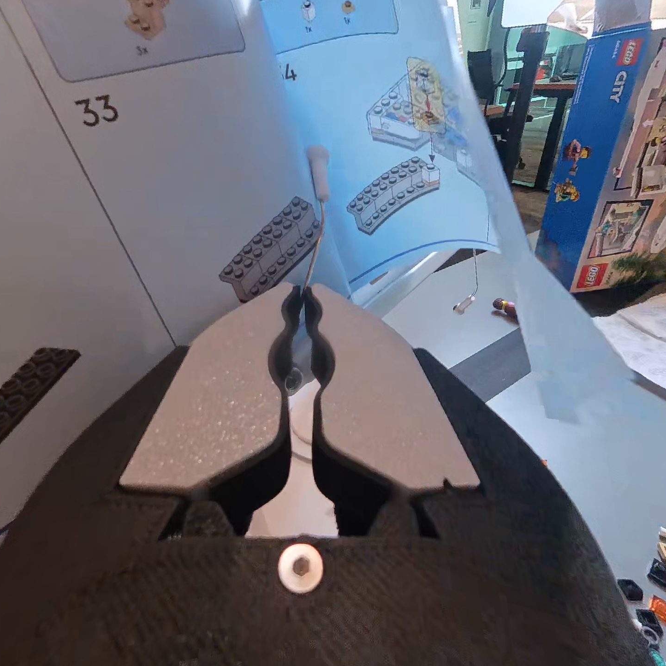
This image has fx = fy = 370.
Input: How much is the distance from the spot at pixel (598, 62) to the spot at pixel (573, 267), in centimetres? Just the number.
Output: 20.9
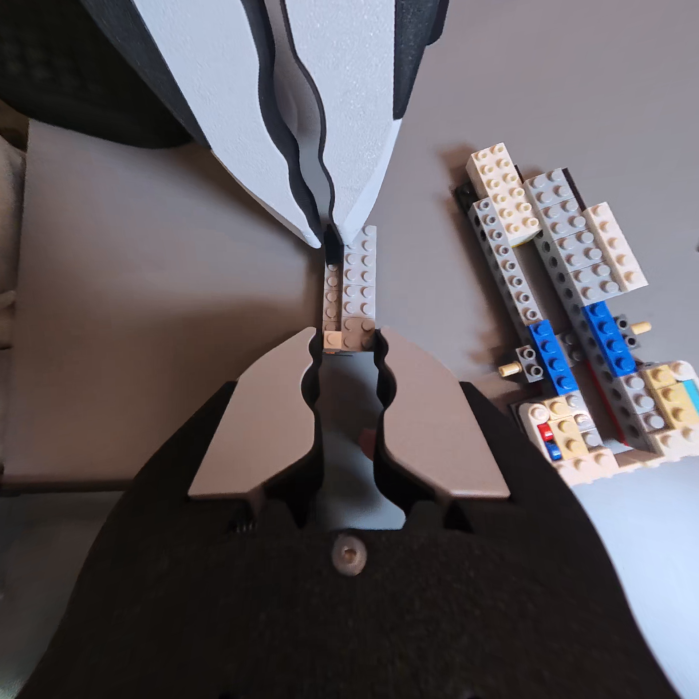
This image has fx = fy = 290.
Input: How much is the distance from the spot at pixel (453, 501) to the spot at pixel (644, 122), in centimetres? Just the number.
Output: 21.1
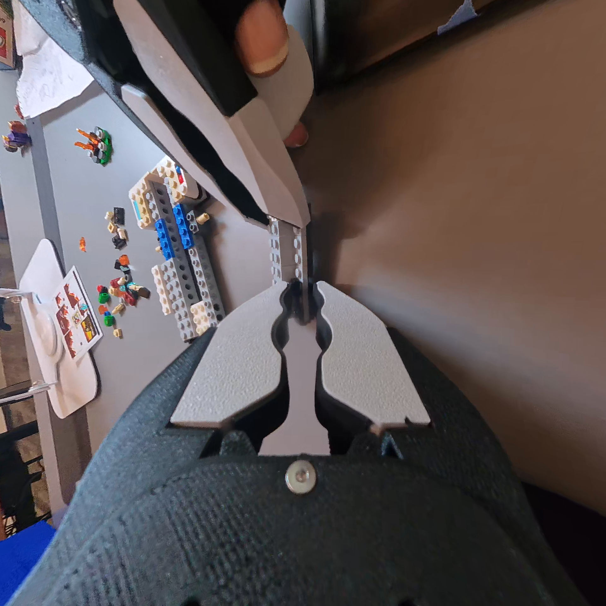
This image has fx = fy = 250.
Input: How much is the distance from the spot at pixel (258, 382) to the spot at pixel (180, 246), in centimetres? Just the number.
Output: 17.3
